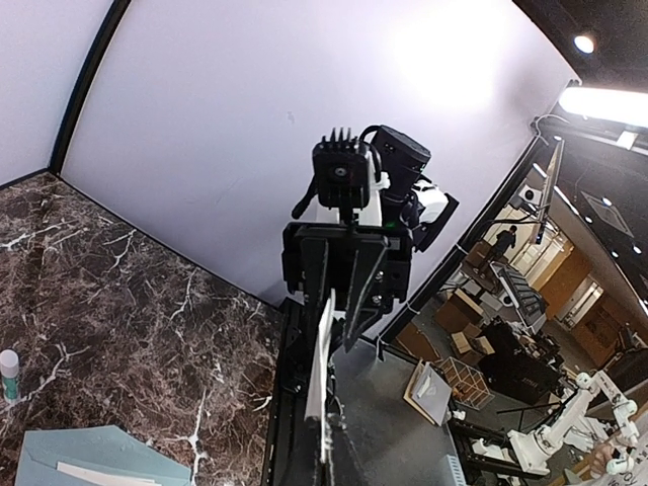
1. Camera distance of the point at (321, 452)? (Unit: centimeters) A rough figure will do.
~7 cm
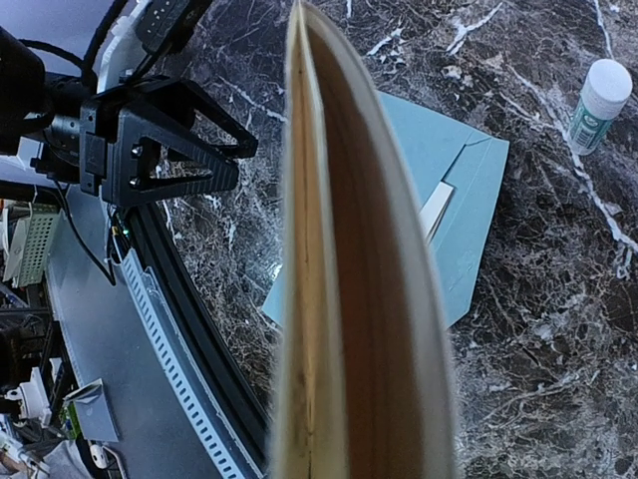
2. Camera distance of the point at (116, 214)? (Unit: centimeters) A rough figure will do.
~48 cm
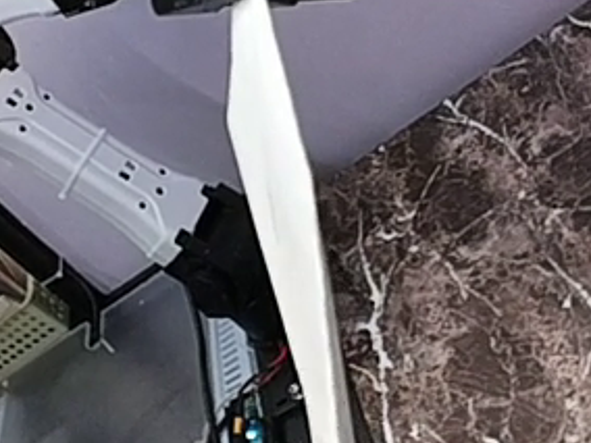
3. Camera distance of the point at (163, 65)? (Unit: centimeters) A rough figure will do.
~71 cm
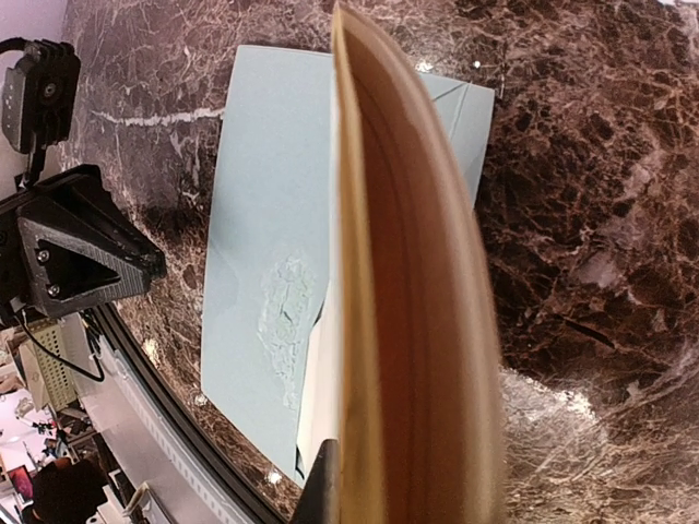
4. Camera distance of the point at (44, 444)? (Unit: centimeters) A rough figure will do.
~234 cm
